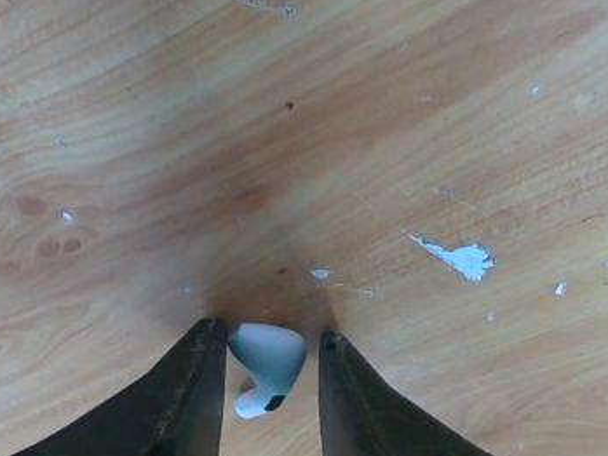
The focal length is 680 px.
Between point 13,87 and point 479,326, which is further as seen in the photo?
point 479,326

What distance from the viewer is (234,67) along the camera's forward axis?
11.1 centimetres

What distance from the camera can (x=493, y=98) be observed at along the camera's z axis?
0.113m

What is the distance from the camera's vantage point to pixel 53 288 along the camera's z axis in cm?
14.3

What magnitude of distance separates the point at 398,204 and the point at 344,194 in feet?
0.033

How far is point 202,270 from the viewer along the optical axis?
0.139 metres

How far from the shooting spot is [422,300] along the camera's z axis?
0.141 metres

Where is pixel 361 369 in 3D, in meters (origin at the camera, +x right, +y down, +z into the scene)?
(0.009, 0.023, 0.112)

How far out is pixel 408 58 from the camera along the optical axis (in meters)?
0.109

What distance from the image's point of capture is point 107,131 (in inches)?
4.69

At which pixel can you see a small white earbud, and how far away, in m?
[263,364], 0.149 m

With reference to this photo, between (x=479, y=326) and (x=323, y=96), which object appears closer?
(x=323, y=96)

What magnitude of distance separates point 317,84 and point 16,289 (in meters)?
0.081

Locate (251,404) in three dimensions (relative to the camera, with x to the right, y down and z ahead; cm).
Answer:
(-1.3, 4.2, 16.0)

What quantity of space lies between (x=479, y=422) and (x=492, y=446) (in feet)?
0.036

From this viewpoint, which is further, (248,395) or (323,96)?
(248,395)

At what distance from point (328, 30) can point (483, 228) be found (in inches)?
1.90

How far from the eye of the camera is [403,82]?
11.1cm
